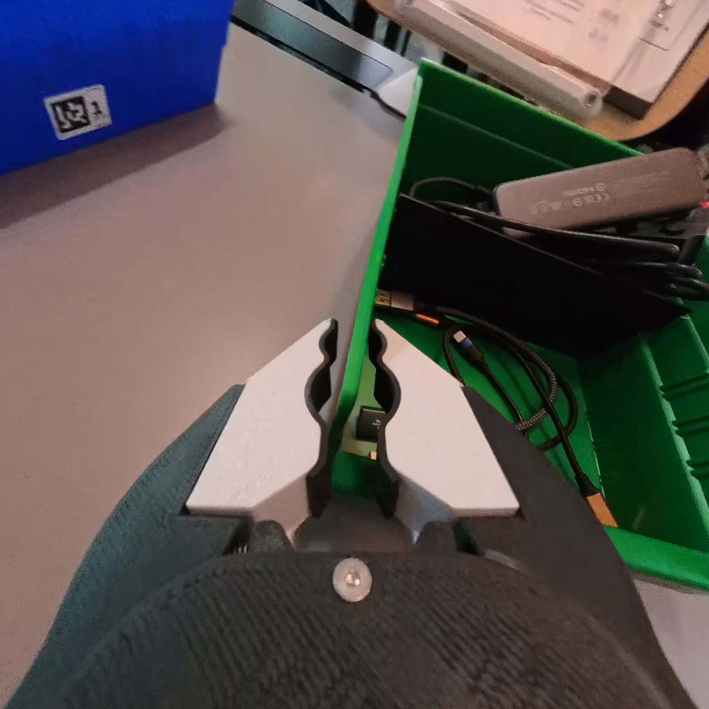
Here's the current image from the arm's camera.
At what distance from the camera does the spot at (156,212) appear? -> 23.5cm
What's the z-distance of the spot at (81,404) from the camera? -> 16.4cm
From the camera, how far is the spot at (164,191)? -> 24.6cm
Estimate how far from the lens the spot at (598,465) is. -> 22.6cm
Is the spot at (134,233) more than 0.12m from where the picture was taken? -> yes
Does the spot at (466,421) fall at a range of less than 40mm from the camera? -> no
